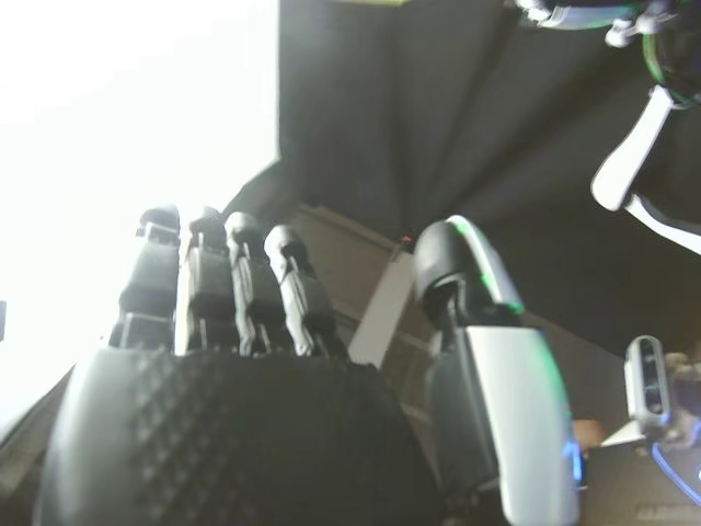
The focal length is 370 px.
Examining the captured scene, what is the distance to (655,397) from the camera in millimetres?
323
